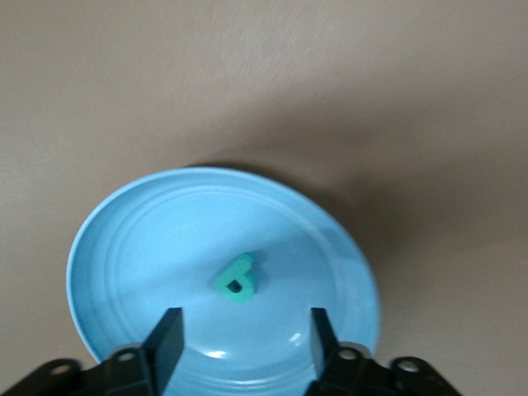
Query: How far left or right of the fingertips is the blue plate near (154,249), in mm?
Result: left 63 mm
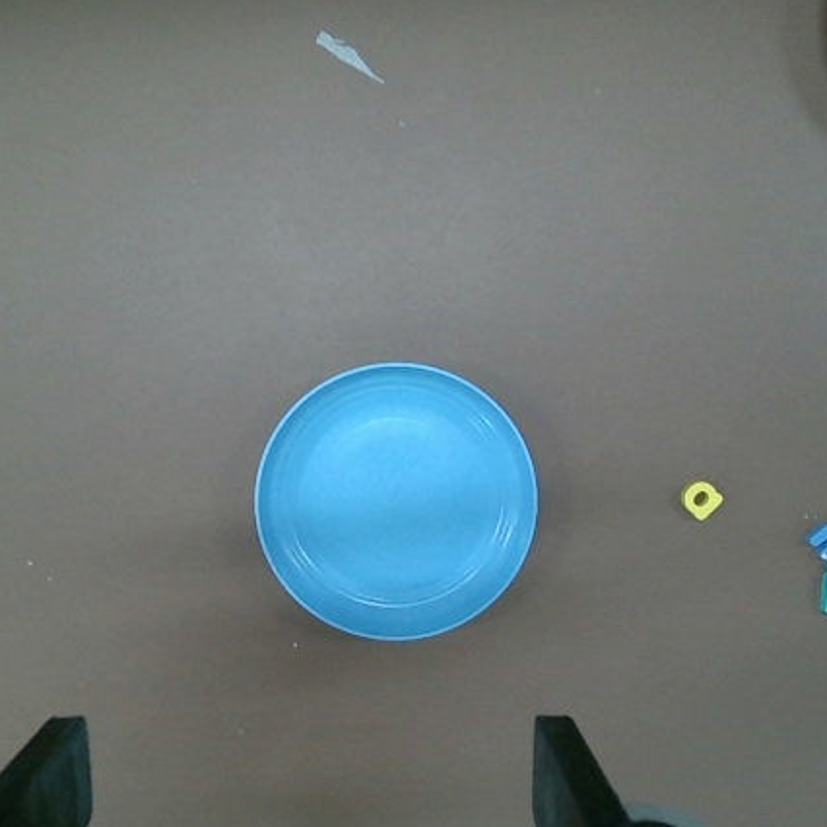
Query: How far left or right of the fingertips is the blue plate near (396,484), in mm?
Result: right 35 mm
